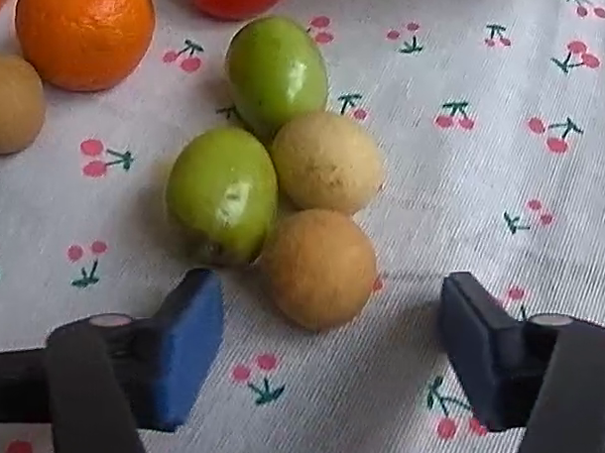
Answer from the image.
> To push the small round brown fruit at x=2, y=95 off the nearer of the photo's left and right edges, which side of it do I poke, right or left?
right
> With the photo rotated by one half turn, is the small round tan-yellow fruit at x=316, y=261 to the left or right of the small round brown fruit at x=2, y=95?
left
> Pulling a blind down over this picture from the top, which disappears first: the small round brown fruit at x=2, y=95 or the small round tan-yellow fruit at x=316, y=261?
the small round brown fruit
